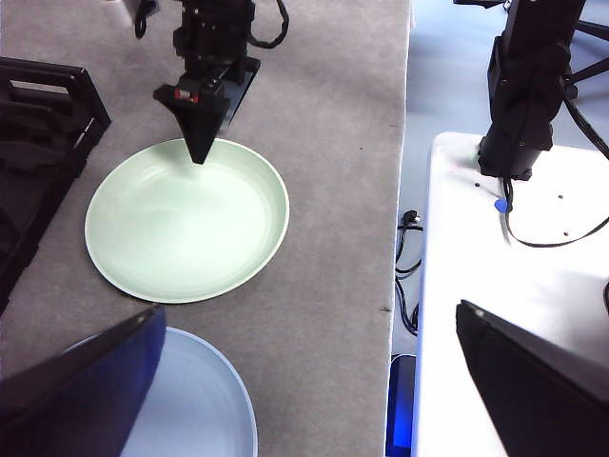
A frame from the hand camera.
The vertical component of the blue plate at (205, 410)'s offset from the gripper axis, in the wrist image, is eight inches down.
The z-distance from the camera to the green plate at (186, 224) is eighteen inches.
The green plate at (186, 224) is positioned to the gripper's left.
